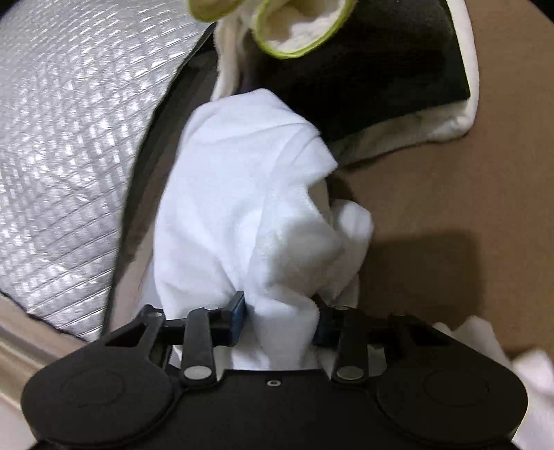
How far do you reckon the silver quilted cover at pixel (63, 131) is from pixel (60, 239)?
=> approx 12.6 in
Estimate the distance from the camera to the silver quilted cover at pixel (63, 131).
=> Approximately 19.5 in.
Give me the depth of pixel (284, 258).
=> About 4.1 in from the camera.
